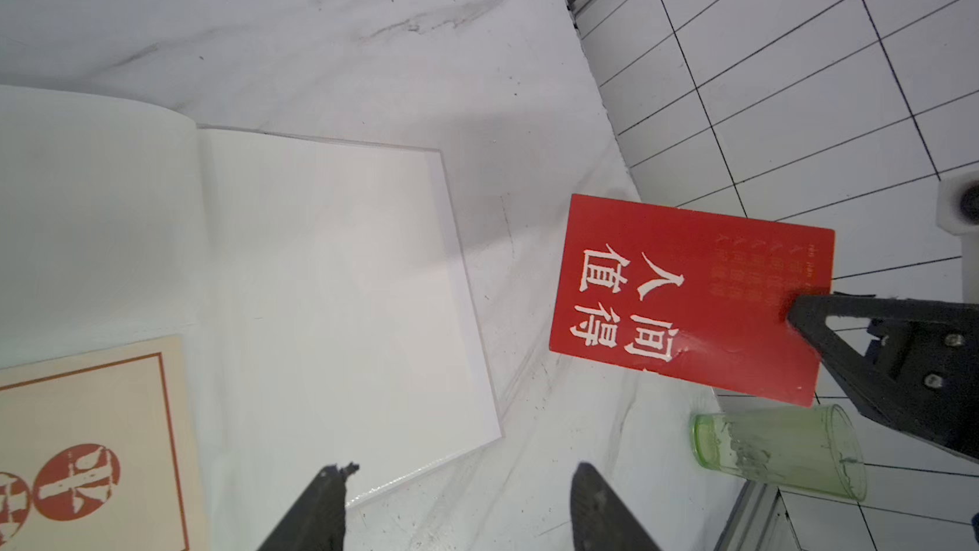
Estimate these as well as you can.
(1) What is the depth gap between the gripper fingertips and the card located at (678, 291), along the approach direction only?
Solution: Close to 12.7 cm.
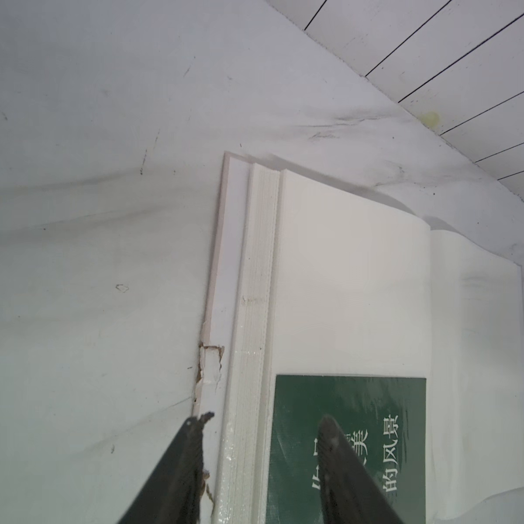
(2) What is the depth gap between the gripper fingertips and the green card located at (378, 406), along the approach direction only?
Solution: Close to 8.4 cm.
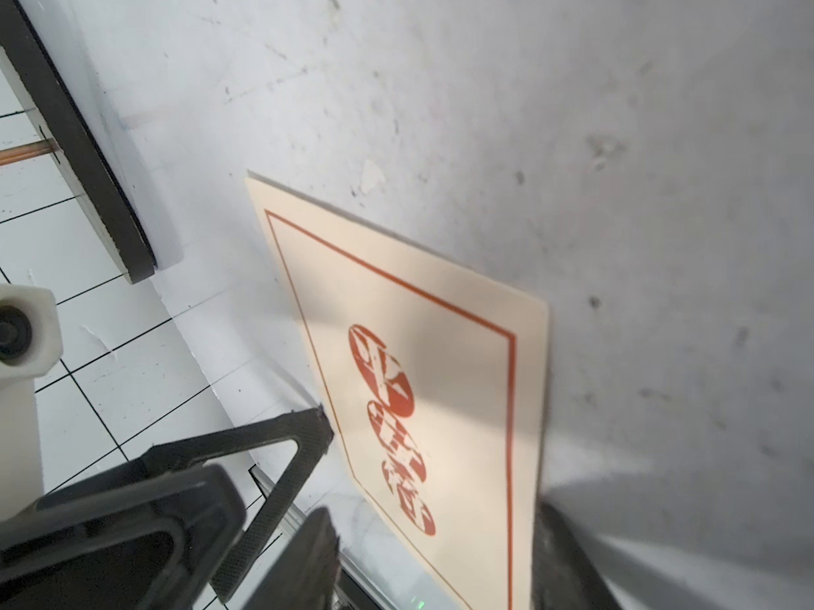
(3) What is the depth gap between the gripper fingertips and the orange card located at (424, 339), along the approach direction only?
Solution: Close to 2.0 cm.
